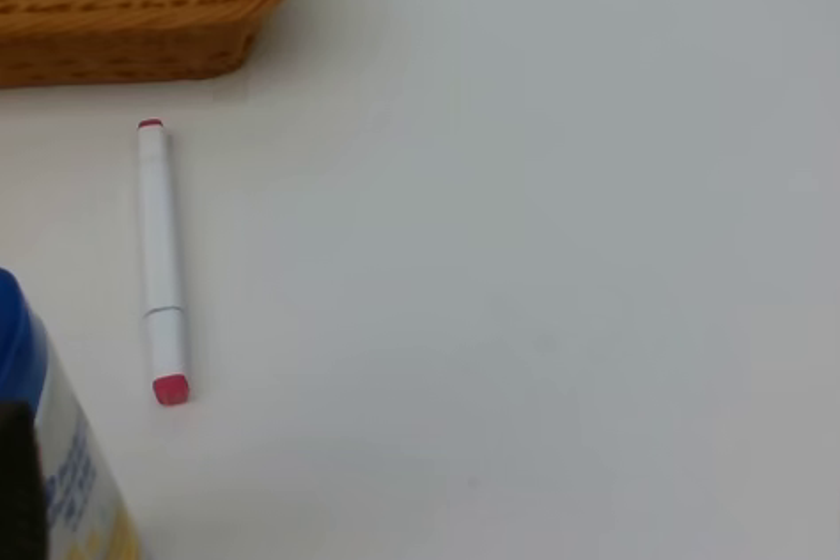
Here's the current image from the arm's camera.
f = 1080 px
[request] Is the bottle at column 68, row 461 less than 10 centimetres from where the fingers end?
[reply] No
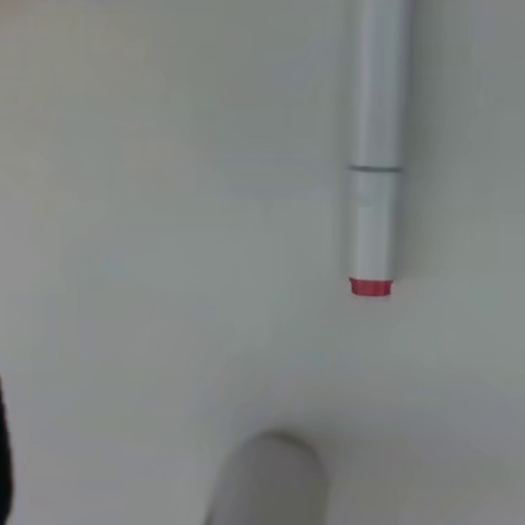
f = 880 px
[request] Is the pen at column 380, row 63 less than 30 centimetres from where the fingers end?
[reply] Yes
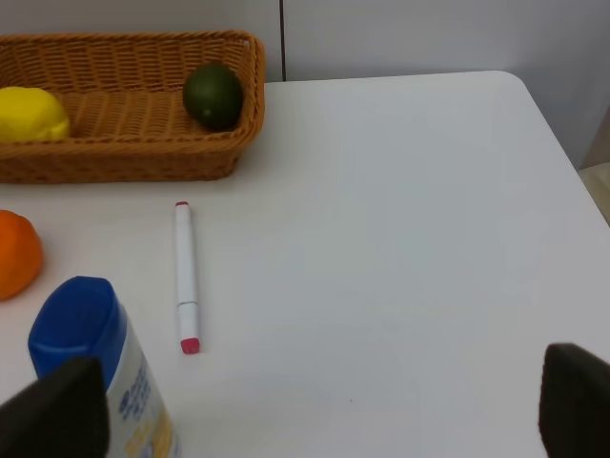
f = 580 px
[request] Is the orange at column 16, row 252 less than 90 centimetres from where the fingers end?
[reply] Yes
